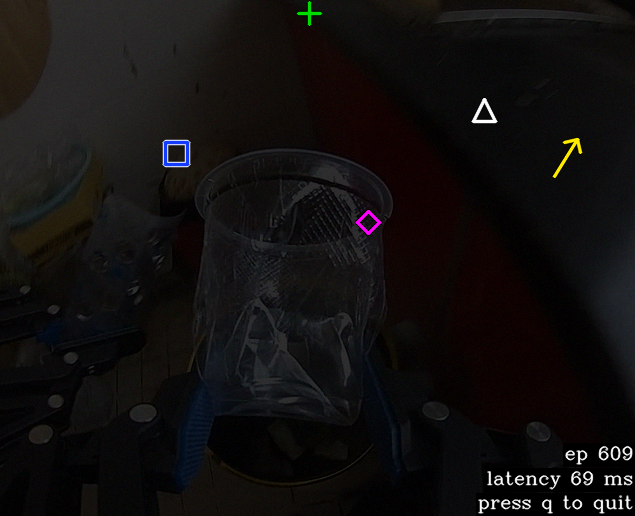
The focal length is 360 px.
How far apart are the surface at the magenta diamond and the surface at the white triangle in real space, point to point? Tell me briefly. About 11.0 cm apart.
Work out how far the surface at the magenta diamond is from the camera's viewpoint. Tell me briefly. Roughly 11.8 cm from the viewpoint.
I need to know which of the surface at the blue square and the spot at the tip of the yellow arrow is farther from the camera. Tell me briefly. It's the surface at the blue square.
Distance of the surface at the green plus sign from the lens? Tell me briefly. Depth: 32.5 cm.
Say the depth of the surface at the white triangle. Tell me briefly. 16.4 cm, roughly.
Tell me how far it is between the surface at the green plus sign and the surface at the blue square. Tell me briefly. Around 78.0 cm.
